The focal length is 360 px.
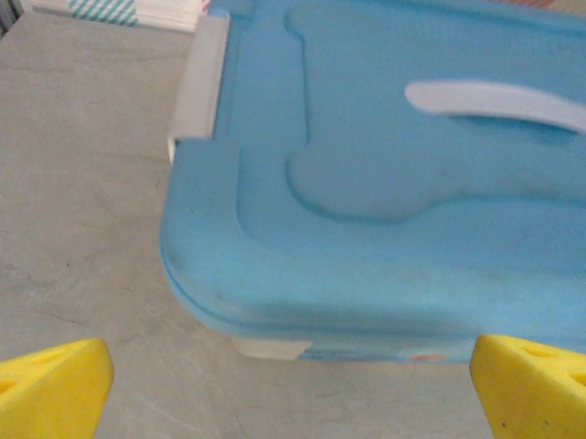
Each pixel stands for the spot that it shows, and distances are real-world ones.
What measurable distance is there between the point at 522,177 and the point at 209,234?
0.146 m

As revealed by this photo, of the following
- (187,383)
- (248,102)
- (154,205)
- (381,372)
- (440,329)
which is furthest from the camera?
(154,205)

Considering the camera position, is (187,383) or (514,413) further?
(187,383)

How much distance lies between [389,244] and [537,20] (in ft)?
0.782

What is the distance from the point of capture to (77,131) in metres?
0.367

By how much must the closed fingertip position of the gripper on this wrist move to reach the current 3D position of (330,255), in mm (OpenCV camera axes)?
(14, -23, 29)

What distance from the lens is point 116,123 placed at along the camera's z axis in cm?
38.0

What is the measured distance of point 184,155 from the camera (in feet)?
0.452

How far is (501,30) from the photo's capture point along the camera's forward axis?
245mm

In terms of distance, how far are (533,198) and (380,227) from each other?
0.080 metres

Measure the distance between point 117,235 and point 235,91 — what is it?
204 millimetres

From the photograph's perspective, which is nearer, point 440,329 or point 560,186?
point 440,329

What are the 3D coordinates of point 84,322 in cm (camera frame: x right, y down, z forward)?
(-15.2, 7.6, 26.8)

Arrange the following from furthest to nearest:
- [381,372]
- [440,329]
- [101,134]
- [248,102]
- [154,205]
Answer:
[101,134] → [154,205] → [381,372] → [248,102] → [440,329]

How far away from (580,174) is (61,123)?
0.432 meters

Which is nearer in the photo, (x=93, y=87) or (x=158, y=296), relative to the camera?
(x=158, y=296)

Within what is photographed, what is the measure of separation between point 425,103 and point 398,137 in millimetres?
34

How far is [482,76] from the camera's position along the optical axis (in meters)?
0.209

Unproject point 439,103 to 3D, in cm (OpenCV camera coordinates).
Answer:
(7.9, -6.1, 18.6)

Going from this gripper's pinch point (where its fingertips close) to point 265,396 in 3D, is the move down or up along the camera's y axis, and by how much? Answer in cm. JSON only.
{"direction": "down", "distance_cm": 9.2}

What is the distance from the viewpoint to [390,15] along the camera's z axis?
233 mm

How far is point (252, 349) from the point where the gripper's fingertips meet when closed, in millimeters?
183

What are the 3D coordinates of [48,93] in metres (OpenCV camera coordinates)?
(-0.263, -0.139, 0.390)

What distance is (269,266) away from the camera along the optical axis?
0.114 meters

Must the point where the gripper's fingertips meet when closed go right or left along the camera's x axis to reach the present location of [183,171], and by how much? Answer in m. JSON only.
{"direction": "left", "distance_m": 0.039}

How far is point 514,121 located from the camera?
190mm

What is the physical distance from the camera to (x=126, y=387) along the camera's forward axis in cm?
24.9
